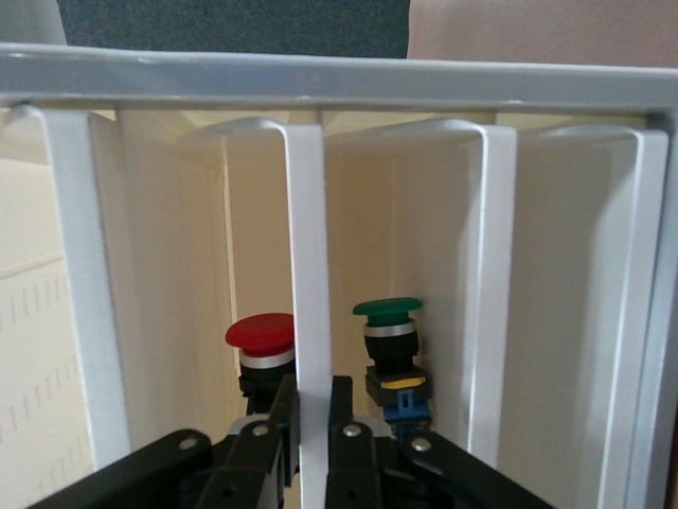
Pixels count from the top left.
<question>closer to camera: the white drawer handle @ x=306, y=309 or the green button @ x=391, y=354?</question>
<answer>The white drawer handle.</answer>
<question>What is the distance between the camera and the red button @ x=262, y=354? Report lengths in mm. Roughly is fine. Spell it out.</question>
<answer>Two hundred five millimetres.</answer>
<question>At what distance from the camera does pixel x=325, y=325 appear? Report lengths in mm. Roughly is fine. Spell it out.</question>
<answer>One hundred forty millimetres.</answer>
<question>how far between the green button @ x=391, y=354 and the white drawer handle @ x=306, y=309
Report lengths in mm. Roughly is fine. Spell it out.</question>
<answer>One hundred three millimetres.</answer>
<question>Quick one: depth of pixel x=530, y=471? Report lengths in mm. Roughly is fine. Spell it out.</question>
<answer>Two hundred thirty-seven millimetres.</answer>
